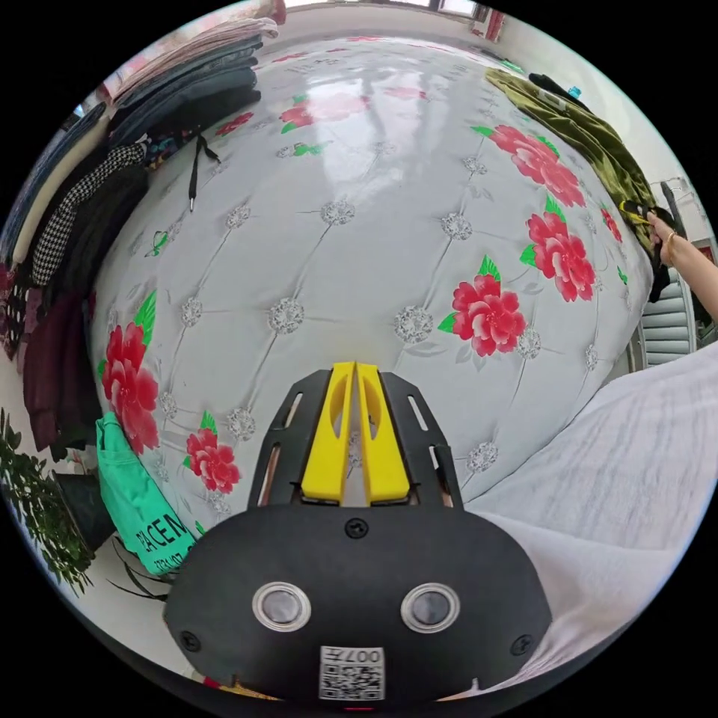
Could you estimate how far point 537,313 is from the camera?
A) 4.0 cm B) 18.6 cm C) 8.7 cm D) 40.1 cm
B

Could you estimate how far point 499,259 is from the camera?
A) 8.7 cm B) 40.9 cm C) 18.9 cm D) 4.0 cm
C

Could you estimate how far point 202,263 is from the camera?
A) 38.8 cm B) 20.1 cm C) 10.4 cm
B

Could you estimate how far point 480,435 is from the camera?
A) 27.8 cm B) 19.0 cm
B

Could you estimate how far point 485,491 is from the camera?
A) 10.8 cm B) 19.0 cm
B

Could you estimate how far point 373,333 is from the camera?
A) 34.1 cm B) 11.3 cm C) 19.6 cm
C

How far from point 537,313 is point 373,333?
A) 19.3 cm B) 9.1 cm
A

